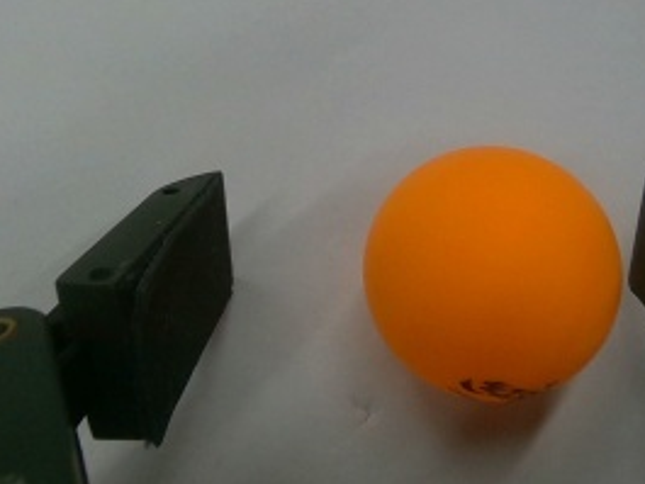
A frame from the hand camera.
- width of the ball: 4 centimeters.
